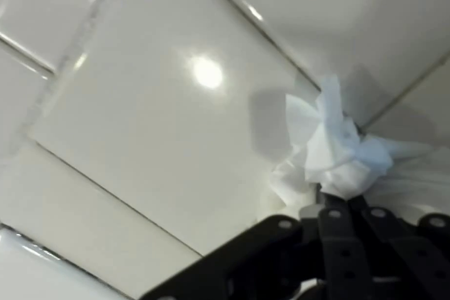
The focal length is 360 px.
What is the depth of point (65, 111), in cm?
16.4
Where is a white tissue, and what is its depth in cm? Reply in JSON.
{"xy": [340, 160], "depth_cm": 14.3}
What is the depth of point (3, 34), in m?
0.147
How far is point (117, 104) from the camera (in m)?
0.162
